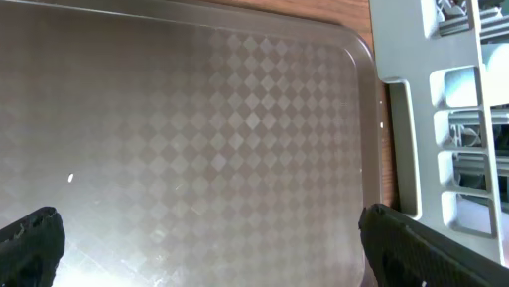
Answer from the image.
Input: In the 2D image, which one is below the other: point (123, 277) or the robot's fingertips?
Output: Point (123, 277)
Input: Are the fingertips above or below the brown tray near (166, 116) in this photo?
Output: Below
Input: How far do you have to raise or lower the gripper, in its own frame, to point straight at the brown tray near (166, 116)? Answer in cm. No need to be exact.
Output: Down by 5 centimeters
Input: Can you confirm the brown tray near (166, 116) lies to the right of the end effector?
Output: No
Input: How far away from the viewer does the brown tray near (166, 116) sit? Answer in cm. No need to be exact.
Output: Roughly 26 centimeters
